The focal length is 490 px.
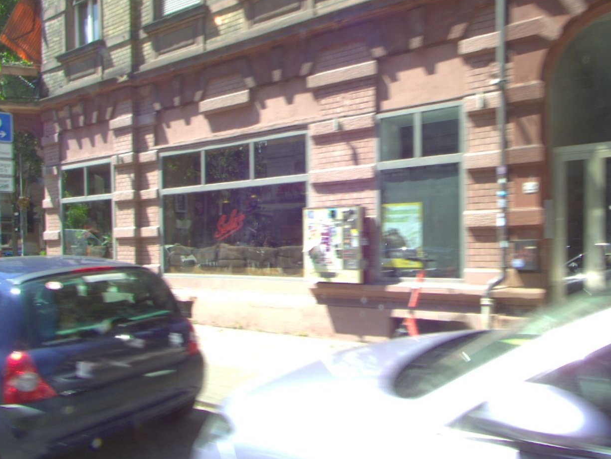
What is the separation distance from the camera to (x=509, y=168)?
5.60m

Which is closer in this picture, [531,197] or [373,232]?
[531,197]

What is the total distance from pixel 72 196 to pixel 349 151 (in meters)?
7.89

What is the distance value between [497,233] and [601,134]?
27.2 ft

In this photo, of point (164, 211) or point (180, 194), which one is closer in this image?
point (180, 194)

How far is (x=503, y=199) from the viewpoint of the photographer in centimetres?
564

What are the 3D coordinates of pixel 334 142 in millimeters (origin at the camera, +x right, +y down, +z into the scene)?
(448, -1220, 7218)

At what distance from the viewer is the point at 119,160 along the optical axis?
400 inches

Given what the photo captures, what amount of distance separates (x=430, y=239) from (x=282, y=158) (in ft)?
25.1

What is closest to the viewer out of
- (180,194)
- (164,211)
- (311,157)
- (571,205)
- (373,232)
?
(571,205)

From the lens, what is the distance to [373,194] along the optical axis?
6.89 metres

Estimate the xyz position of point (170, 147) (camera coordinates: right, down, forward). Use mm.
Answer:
(-2485, -1452, 9460)

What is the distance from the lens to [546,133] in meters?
7.38

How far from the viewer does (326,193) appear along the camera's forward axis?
7328 millimetres

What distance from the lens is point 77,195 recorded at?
39.7ft

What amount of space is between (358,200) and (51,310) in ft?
13.9

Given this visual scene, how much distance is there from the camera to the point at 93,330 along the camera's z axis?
369 cm

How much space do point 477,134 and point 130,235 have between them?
23.4ft

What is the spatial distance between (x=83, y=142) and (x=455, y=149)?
8408 mm

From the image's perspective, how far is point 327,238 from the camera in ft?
22.7

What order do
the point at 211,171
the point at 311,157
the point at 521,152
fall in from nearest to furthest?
the point at 521,152 < the point at 311,157 < the point at 211,171

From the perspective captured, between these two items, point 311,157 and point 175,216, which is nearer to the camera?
point 311,157

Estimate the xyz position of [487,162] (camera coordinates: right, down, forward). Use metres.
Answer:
(2.18, -0.78, 5.72)
